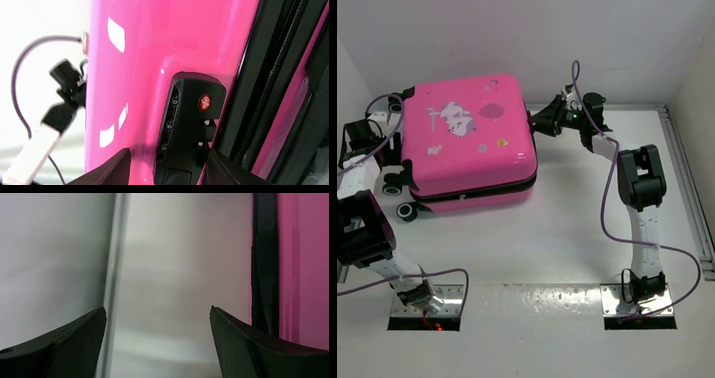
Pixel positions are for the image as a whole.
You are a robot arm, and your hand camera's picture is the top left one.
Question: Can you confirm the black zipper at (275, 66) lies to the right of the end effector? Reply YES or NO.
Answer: YES.

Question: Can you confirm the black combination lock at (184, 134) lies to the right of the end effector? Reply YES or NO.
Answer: YES.

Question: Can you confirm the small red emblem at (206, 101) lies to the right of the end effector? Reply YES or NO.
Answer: YES.

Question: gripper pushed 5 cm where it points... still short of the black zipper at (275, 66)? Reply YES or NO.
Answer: NO.

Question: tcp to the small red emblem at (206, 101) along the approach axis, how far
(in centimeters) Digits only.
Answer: 0.7

